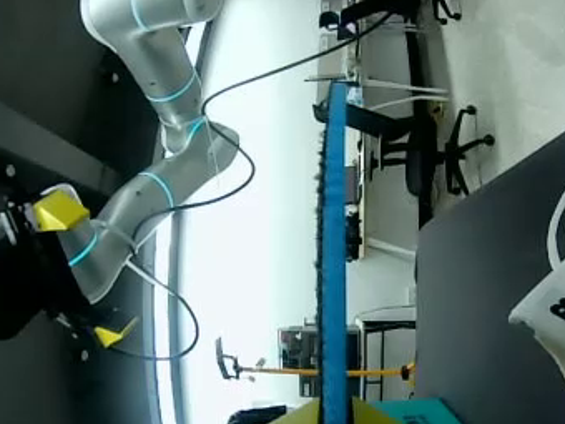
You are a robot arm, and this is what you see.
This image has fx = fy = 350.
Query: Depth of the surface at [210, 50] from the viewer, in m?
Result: 3.665 metres
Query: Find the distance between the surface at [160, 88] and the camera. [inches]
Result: 19.6 inches
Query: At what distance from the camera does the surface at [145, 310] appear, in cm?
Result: 293.0 centimetres
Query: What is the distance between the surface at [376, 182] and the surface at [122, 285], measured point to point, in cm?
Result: 266.9 centimetres
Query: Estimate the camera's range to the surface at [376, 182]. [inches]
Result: 122.4 inches
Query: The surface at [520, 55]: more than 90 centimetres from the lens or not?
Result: yep
